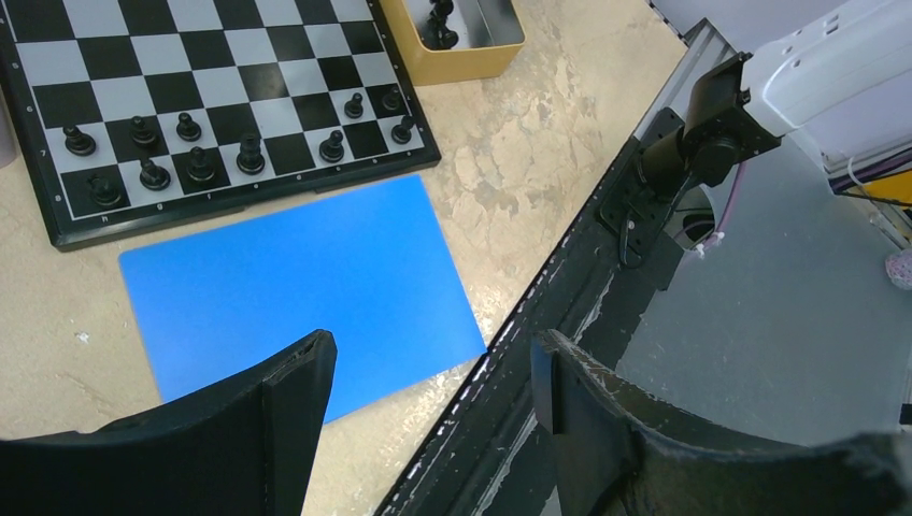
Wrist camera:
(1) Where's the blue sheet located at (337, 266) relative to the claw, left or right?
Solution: left
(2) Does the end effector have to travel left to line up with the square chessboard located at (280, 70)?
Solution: Yes
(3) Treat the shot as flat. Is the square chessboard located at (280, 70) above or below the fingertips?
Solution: Above
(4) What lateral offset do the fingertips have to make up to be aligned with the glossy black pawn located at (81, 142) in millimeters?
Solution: 240 to the left
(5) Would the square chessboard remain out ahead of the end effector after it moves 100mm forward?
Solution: Yes
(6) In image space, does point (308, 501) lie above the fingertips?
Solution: No
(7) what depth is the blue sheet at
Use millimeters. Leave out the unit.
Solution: 357
